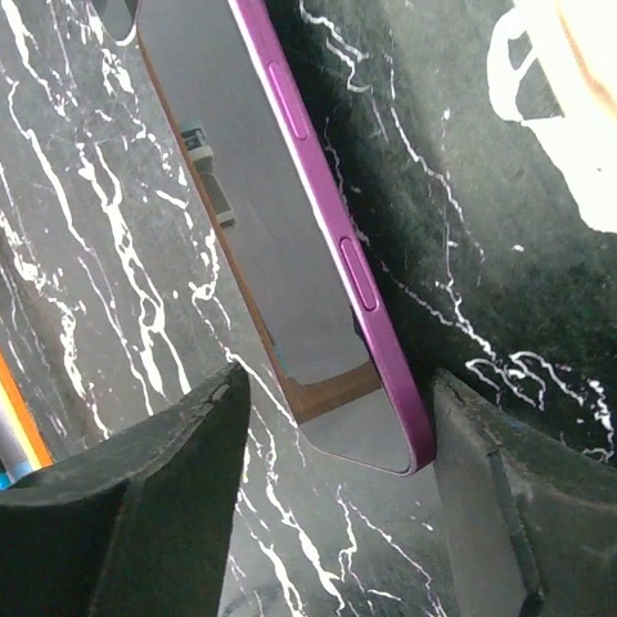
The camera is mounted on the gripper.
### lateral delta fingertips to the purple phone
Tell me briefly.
28 millimeters to the left or so.

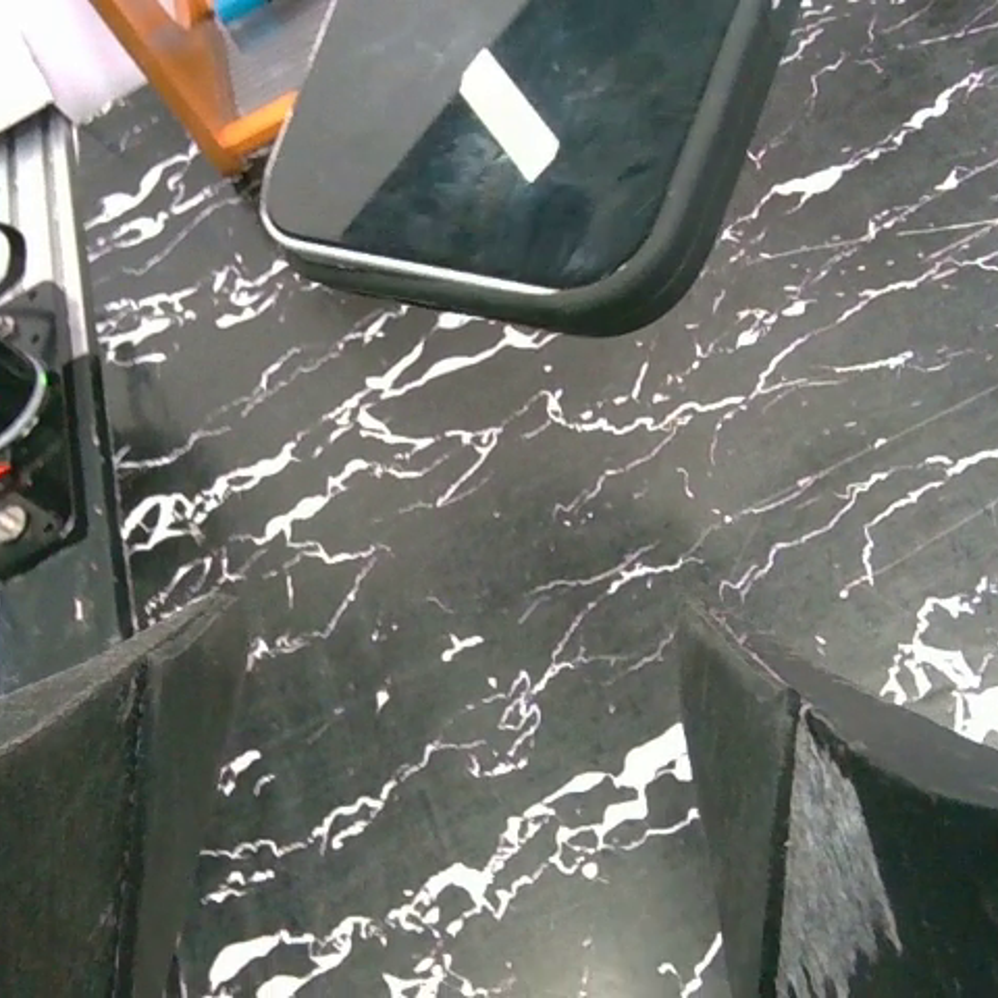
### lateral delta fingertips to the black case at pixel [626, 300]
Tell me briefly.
23 millimeters to the right or so.

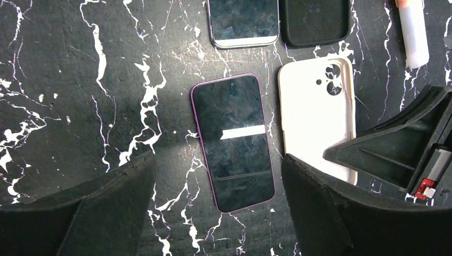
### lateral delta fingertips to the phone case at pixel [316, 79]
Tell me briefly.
109 millimeters to the right or so.

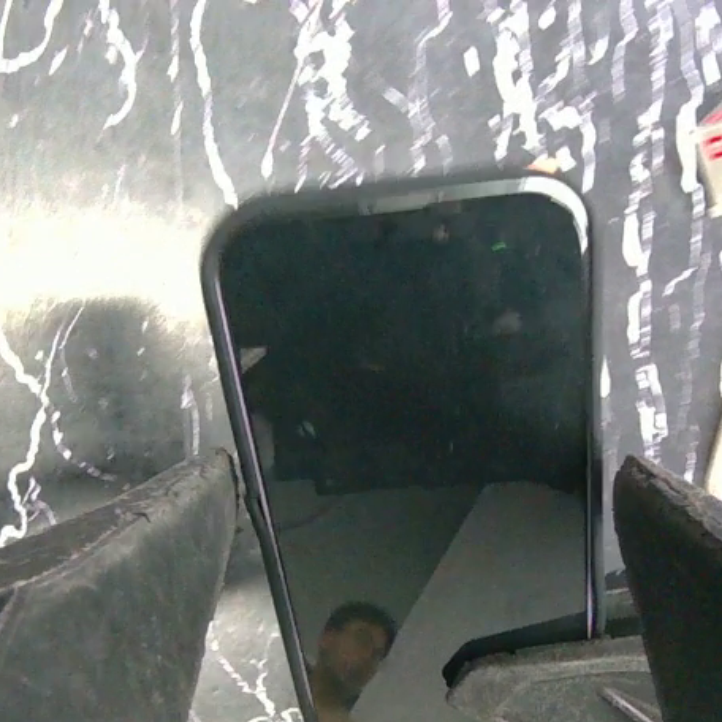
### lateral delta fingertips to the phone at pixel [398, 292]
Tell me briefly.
4 millimeters to the left or so.

